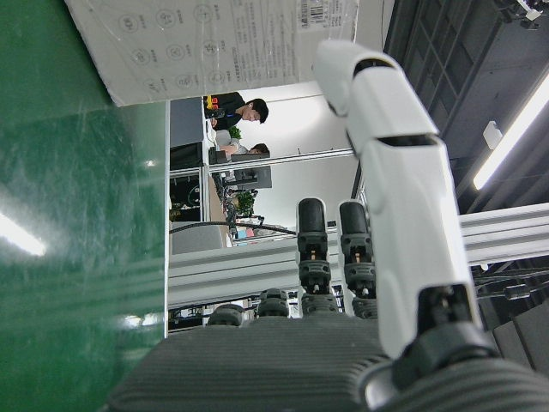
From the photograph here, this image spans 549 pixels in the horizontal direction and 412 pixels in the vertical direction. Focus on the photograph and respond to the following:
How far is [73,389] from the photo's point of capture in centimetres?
17.6

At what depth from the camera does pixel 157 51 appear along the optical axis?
0.243 m

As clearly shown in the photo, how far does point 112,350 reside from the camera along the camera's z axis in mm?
220

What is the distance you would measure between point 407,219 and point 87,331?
17.4 centimetres

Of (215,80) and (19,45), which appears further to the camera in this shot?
(215,80)

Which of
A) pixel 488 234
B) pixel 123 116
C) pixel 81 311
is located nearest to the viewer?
pixel 81 311

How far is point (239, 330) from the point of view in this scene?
106mm

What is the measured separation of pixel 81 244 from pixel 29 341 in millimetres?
62

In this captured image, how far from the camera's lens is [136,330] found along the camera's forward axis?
0.861 feet

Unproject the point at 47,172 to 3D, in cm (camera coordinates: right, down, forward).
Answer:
(-10.3, -1.7, 17.9)

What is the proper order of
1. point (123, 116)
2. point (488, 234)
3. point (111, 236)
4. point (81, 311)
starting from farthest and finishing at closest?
point (488, 234) > point (123, 116) > point (111, 236) > point (81, 311)

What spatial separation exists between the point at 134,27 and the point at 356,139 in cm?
18.6

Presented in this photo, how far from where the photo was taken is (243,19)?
0.237 m

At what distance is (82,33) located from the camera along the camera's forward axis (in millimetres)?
225

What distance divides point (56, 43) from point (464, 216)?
1.600 ft

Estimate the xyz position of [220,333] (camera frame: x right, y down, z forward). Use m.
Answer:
(-0.014, 0.032, 0.103)

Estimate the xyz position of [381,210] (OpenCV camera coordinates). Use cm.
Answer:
(2.3, 0.0, 8.6)

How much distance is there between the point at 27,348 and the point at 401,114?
0.498 feet

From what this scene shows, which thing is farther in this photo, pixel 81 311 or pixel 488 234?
pixel 488 234

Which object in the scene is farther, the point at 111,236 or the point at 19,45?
the point at 111,236

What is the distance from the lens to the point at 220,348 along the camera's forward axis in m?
0.095

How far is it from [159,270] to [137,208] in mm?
63

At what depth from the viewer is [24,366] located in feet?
0.473
